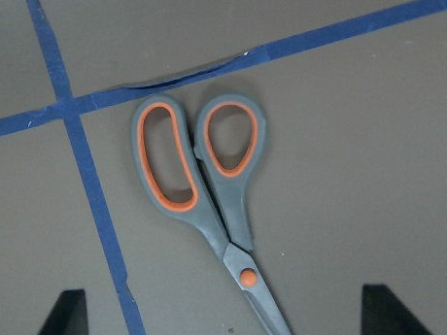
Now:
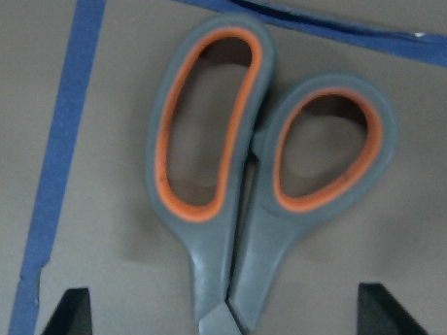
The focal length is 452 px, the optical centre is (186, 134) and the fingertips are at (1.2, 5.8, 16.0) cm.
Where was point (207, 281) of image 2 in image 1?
[213, 236]
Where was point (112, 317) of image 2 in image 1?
[177, 286]
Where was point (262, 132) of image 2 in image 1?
[196, 146]
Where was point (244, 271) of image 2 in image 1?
[228, 220]
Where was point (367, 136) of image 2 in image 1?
[250, 118]
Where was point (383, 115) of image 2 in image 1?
[249, 104]
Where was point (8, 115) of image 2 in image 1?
[63, 209]
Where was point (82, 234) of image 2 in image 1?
[136, 250]
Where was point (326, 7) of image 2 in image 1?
[193, 65]
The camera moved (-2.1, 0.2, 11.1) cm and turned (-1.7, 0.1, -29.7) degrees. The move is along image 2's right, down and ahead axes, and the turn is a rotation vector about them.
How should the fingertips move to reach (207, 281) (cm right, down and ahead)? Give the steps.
Match in image 1: (213, 236)
Lens distortion: small
Without the rotation = (213, 236) rotated by (1.7, -0.1, 29.7) degrees = (162, 222)
Shift in y = 222 - 281 = -59 px
Pixels from centre = 222 - 134 = 88 px
Depth = (focal length × move down - pixels from centre × move ahead) / shift = (452 × 0.2 - 88 × 11.1) / (-59) = (90.4 - 976.8) / (-59) = -886.4 / (-59) = 15.0 cm
Right of the camera = (x - centre x) × depth / focal length = (207 - 186) × 15.0 / 452 = 0.7 cm
Down from the camera = (y - centre y) × depth / focal length = (281 - 134) × 15.0 / 452 = 4.9 cm
Offset = (right, down, depth) - fingertips = (0.7, 4.9, 15.0) - (1.2, 5.8, 16.0) = (-0.5, -0.9, -1.0) cm
Between the fingers? yes
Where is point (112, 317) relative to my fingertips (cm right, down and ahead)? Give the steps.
Match in image 1: (177, 286)
Lens distortion: small
Without the rotation = (177, 286) rotated by (1.7, -0.1, 29.7) degrees = (106, 247)
Shift in y = 247 - 317 = -70 px
Pixels from centre = 247 - 134 = 113 px
Depth = (focal length × move down - pixels from centre × move ahead) / shift = (452 × 0.2 - 113 × 11.1) / (-70) = (90.4 - 1254.3) / (-70) = -1163.9 / (-70) = 16.6 cm
Right of the camera = (x - centre x) × depth / focal length = (112 - 186) × 16.6 / 452 = -2.7 cm
Down from the camera = (y - centre y) × depth / focal length = (317 - 134) × 16.6 / 452 = 6.7 cm
Offset = (right, down, depth) - fingertips = (-2.7, 6.7, 16.6) - (1.2, 5.8, 16.0) = (-3.9, 0.9, 0.6) cm
Between the fingers? maybe
